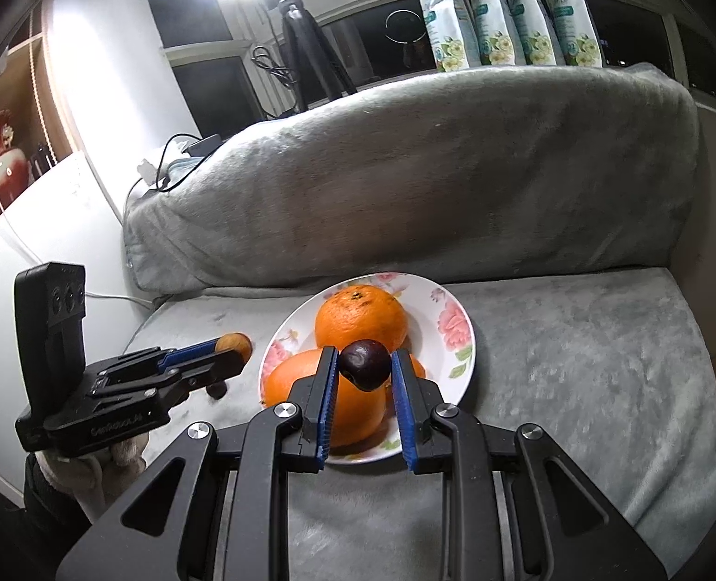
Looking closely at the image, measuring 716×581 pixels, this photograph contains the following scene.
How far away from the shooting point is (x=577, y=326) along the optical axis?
183mm

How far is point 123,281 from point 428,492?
61.3 cm

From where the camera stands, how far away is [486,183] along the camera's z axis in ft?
0.661

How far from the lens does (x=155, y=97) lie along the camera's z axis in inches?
16.99

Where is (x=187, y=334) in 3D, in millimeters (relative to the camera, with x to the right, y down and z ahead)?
(-263, 69, 379)

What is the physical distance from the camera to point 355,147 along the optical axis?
0.688 ft

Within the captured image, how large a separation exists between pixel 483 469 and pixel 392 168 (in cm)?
21.4

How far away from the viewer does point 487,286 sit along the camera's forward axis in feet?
0.840

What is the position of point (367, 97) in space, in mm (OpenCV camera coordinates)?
(8, -154, 190)

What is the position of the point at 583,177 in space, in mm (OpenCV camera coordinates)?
(183, -90, 164)

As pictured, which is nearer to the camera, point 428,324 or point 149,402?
point 149,402

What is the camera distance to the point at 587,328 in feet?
0.582

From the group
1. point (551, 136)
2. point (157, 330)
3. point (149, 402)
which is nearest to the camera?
point (149, 402)

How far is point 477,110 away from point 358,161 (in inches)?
4.11

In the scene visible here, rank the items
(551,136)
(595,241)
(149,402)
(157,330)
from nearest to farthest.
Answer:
(149,402) → (551,136) → (595,241) → (157,330)

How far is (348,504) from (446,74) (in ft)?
1.050

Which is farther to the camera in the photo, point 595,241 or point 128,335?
point 128,335

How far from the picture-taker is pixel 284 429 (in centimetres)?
7.3

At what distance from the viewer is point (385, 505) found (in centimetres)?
14.5

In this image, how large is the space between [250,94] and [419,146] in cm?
97.3

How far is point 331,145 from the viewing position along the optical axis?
214 millimetres

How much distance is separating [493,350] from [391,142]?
183mm
